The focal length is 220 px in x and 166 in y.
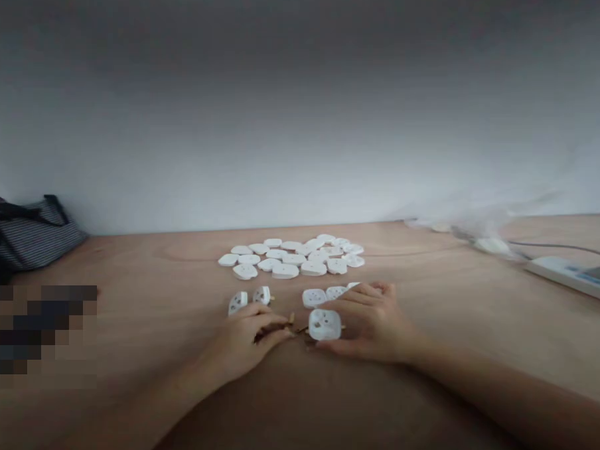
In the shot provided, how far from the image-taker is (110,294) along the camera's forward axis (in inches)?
15.03

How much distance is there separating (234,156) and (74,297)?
603 millimetres

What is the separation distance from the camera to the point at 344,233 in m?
0.604

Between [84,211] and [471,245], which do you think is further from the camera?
[84,211]

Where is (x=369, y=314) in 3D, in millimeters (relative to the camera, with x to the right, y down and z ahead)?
(75, 128, 234)

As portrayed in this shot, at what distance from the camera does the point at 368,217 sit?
684mm

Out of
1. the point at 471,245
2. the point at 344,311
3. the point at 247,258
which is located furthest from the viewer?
the point at 471,245

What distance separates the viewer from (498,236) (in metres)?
0.494

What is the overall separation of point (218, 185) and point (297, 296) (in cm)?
57.2

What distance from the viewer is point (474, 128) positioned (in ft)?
1.794

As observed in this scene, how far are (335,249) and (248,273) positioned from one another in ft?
0.690

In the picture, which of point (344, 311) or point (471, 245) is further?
point (471, 245)

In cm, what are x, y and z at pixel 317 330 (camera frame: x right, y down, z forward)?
(2.1, 17.1, 26.1)

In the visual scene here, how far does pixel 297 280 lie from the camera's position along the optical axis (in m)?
0.398

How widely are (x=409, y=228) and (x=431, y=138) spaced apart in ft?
1.048

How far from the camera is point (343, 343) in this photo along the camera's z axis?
23.9 cm

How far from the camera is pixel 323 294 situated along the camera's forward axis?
35.8cm

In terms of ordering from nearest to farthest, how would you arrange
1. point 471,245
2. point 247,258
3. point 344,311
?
point 344,311
point 247,258
point 471,245

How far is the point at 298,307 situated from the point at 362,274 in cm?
15.3

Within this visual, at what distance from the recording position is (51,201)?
56.4 centimetres

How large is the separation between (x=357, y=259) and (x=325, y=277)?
0.100m

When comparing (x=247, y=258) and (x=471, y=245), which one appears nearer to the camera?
(x=247, y=258)

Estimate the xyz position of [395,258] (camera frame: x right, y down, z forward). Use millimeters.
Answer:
(205, 96, 471)
